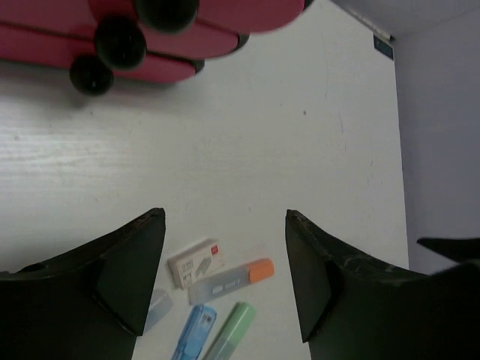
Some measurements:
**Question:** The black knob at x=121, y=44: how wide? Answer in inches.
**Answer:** 1 inch

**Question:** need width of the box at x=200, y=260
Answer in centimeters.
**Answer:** 3 centimeters

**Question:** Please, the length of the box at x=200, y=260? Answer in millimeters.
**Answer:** 54 millimeters

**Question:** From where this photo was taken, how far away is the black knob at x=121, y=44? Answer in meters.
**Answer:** 0.17 meters

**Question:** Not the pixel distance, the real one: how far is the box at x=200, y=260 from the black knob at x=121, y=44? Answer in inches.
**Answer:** 8 inches

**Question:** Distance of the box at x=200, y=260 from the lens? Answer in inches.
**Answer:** 12 inches

